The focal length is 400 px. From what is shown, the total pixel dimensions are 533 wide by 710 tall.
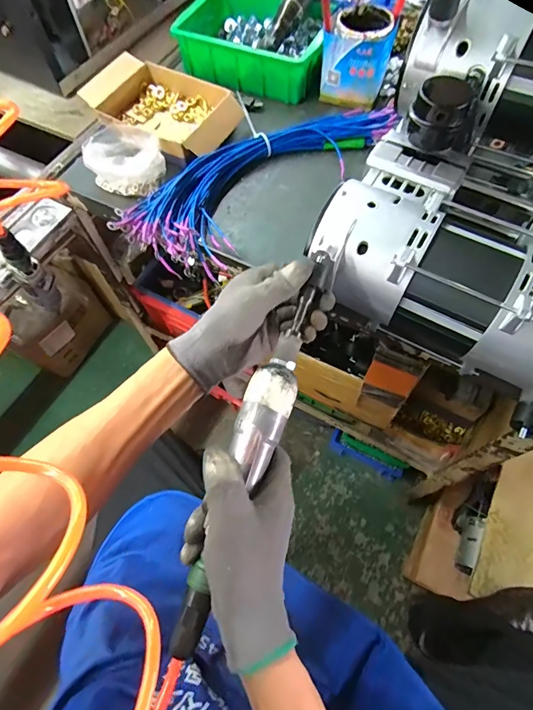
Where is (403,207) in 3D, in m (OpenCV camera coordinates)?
(0.134, -0.144, 0.389)

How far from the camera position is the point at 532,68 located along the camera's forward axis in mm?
386

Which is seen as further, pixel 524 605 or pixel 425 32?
pixel 524 605

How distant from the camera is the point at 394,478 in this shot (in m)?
1.095

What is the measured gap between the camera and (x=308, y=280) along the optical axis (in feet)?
1.182

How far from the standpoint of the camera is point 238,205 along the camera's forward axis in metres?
0.578

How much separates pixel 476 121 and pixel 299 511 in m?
0.974

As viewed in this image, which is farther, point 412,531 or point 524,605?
point 412,531

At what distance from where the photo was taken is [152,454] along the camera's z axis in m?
0.661

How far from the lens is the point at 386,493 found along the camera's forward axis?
1096 millimetres

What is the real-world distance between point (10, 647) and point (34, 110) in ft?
3.927

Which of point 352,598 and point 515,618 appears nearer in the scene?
point 515,618

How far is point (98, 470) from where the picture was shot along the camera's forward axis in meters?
0.353

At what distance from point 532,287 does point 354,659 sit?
1.225 feet

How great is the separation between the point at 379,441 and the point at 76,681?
0.609 meters

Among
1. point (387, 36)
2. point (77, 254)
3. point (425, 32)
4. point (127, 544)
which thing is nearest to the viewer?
point (425, 32)

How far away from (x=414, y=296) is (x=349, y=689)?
0.368 meters

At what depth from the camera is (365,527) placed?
42.26 inches

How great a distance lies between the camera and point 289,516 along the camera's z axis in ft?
1.032

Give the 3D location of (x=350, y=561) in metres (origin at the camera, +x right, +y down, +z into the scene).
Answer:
(0.219, 0.539, 1.041)

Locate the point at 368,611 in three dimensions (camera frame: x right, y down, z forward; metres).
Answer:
(0.252, 0.632, 0.983)

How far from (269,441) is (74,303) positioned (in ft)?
3.381

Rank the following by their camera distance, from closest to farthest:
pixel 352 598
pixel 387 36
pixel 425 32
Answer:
pixel 425 32 < pixel 387 36 < pixel 352 598
